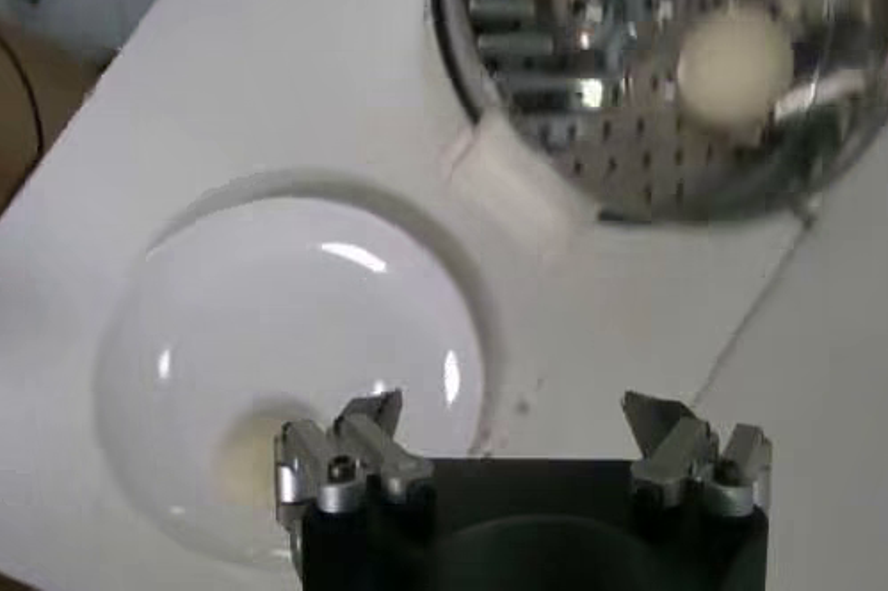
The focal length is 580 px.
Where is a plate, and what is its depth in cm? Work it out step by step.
Pixel: (292, 310)
Opposite edges: (114, 472), (441, 266)
Size in pixels = sqrt((441 - 114)^2 + (472 - 266)^2) = 386 px
Real size: about 30.6 cm
Distance from the camera = focal length * real size / size in pixels = 580 * 30.6 / 386 = 46.0 cm
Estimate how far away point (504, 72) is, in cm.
36.8
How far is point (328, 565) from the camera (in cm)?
12.8
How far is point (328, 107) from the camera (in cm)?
49.0
